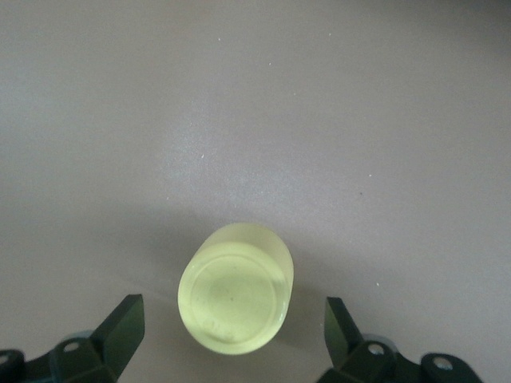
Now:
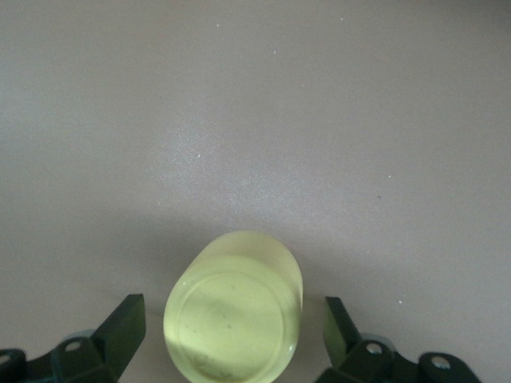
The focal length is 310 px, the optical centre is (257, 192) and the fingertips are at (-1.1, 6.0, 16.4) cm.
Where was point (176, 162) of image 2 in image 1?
[182, 162]
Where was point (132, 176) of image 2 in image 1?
[143, 174]
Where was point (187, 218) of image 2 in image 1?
[192, 211]
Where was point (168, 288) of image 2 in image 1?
[177, 272]
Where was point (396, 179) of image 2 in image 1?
[376, 178]
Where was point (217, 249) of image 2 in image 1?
[220, 237]
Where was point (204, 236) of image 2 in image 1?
[208, 227]
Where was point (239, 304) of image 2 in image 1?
[240, 281]
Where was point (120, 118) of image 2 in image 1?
[131, 122]
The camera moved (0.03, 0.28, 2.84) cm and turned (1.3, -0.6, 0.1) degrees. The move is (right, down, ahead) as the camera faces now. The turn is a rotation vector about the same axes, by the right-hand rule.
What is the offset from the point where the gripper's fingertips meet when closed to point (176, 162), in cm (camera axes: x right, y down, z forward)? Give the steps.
In image 1: (182, 162)
Lens distortion: small
Corrected for the turn = (182, 162) rotated by (-1.3, 0.6, -0.1) degrees = (186, 169)
Disparity in x = 186 - 176 = 10 px
Pixels from centre = 186 - 257 = -71 px
Depth = (focal length * move right - pixels from centre * move ahead) / disparity = (310 * 0.03 - (-71) * 2.84) / 10 = (9.3 - (-201.64)) / 10 = 210.94 / 10 = 21.1 cm
Right of the camera = (x - centre x) * depth / focal length = (176 - 257) * 21.1 / 310 = -5.5 cm
Down from the camera = (y - centre y) * depth / focal length = (162 - 192) * 21.1 / 310 = -2.0 cm
From the fingertips = (right, down, depth) - fingertips = (-5.5, -2.0, 21.1) - (-1.1, 6.0, 16.4) = (-4.4, -8.0, 4.7) cm
Is that point where the fingertips would close? no
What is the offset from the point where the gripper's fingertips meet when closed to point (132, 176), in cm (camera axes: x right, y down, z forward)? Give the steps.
In image 1: (143, 174)
Lens distortion: small
Corrected for the turn = (143, 174) rotated by (-1.3, 0.6, -0.1) degrees = (147, 181)
Disparity in x = 147 - 132 = 15 px
Pixels from centre = 147 - 257 = -110 px
Depth = (focal length * move right - pixels from centre * move ahead) / disparity = (310 * 0.03 - (-110) * 2.84) / 15 = (9.3 - (-312.4)) / 15 = 321.7 / 15 = 21.4 cm
Right of the camera = (x - centre x) * depth / focal length = (132 - 257) * 21.4 / 310 = -8.6 cm
Down from the camera = (y - centre y) * depth / focal length = (176 - 192) * 21.4 / 310 = -1.1 cm
From the fingertips = (right, down, depth) - fingertips = (-8.6, -1.1, 21.4) - (-1.1, 6.0, 16.4) = (-7.5, -7.1, 5.0) cm
Is that point where the fingertips would close? no
